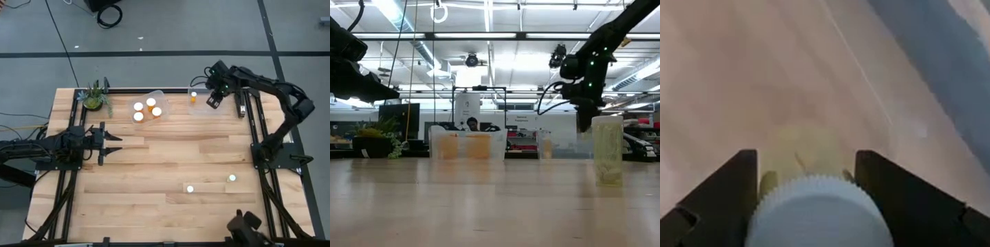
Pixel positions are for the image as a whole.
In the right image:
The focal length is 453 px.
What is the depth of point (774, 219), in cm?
7.2
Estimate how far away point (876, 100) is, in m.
0.19
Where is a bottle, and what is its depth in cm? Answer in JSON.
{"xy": [817, 242], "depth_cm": 7.2}
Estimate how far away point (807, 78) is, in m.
0.18
